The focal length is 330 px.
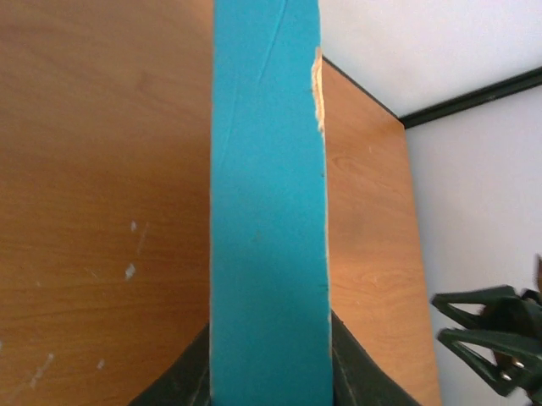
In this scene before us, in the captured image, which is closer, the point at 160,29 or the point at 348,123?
the point at 160,29

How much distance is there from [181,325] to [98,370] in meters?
0.074

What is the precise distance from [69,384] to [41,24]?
0.273 metres

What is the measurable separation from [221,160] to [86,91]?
10.89 inches

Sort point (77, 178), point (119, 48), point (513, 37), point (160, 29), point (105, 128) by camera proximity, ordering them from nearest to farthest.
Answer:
point (77, 178), point (105, 128), point (119, 48), point (160, 29), point (513, 37)

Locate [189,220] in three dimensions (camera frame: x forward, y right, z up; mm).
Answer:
(326, -78, -16)

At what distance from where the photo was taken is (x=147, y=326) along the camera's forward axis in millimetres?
277

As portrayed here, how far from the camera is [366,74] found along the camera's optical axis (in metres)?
0.685

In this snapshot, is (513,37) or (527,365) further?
(513,37)

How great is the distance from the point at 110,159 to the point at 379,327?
49.5cm

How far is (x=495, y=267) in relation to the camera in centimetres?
70.1

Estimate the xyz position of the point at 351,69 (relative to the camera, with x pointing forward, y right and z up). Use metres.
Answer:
(0.667, 0.169, 0.272)

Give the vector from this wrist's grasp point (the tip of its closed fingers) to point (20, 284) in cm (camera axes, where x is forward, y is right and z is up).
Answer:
(12.5, -16.8, -1.9)

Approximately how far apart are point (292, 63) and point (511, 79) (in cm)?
87.7

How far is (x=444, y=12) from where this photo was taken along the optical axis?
0.527 meters

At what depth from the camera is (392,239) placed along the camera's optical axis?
664 millimetres

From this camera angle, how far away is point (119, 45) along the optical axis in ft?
1.002

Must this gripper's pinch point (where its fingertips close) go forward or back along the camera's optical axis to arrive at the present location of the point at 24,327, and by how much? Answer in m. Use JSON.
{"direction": "forward", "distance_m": 0.122}

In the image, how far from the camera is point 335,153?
22.09 inches

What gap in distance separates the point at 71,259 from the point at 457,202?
79.1 centimetres

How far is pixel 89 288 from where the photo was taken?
0.250 meters

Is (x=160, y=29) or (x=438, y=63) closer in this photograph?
(x=160, y=29)

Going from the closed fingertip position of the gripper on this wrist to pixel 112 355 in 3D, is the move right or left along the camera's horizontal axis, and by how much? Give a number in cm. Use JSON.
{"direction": "left", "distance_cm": 12.1}

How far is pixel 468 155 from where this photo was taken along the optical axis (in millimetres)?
771

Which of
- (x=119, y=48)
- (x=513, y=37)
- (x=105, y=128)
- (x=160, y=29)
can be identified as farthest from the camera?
(x=513, y=37)

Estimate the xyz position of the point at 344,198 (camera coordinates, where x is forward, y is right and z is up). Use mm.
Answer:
(552, 126, 9)

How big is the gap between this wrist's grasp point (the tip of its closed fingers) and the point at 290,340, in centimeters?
4.2
